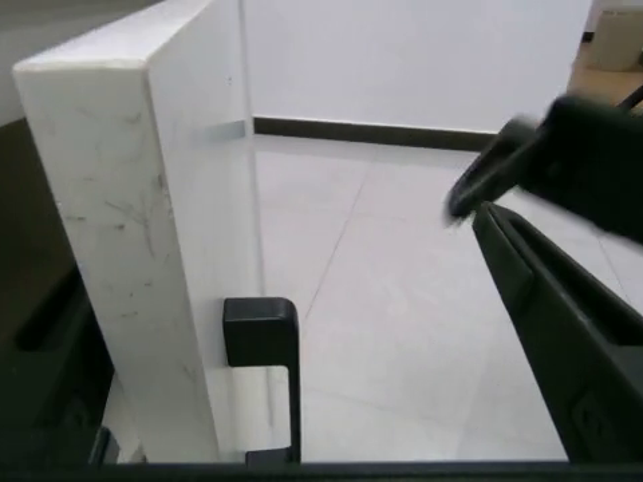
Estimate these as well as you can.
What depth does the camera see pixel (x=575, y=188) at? About 21.0 cm
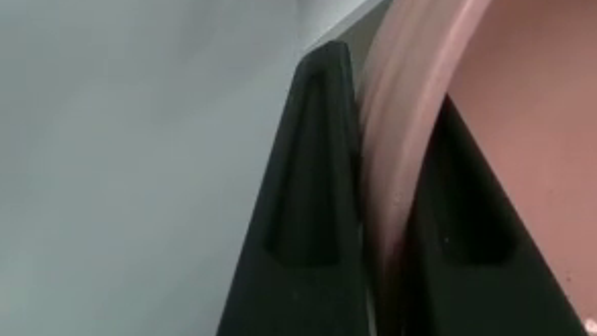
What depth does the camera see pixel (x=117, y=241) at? About 41.1 cm
